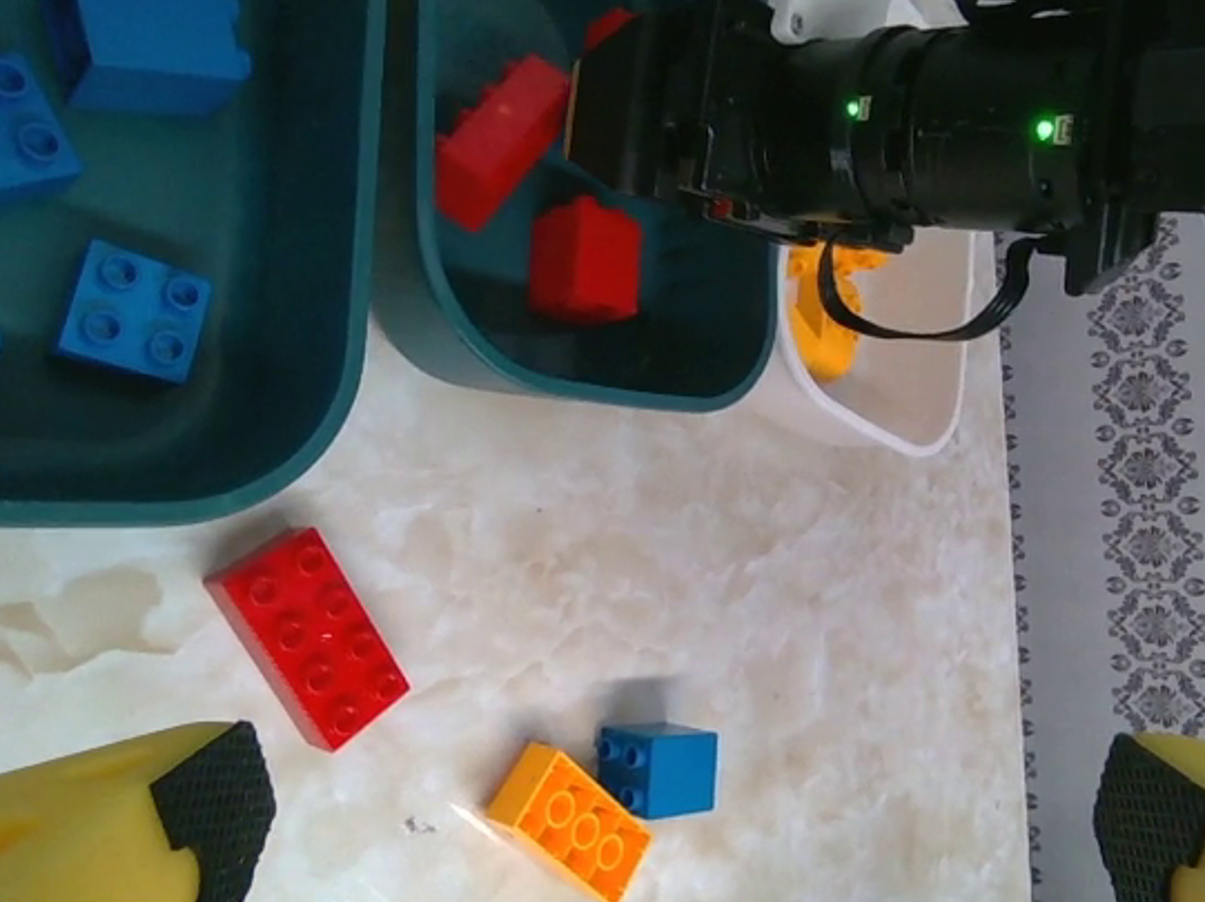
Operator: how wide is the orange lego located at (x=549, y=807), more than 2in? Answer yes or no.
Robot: no
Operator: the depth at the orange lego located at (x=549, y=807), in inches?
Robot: 12.6in
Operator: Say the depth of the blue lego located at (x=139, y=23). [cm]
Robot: 23.2cm
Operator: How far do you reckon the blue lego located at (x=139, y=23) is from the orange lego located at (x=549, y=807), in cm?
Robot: 27.8cm
